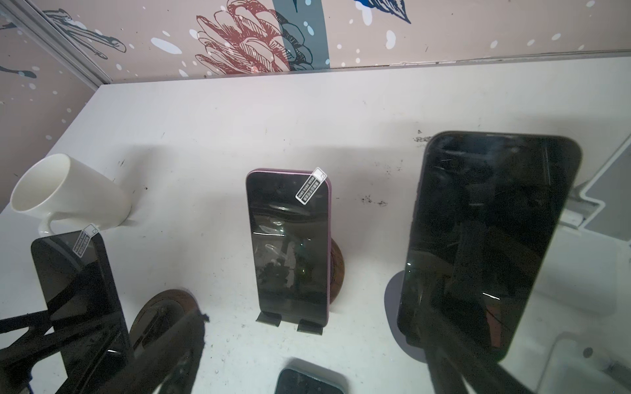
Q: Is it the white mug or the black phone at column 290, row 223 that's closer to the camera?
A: The black phone
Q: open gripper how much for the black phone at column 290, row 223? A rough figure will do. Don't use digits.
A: Seven centimetres
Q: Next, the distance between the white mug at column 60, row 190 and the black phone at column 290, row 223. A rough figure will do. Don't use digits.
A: Thirty-one centimetres
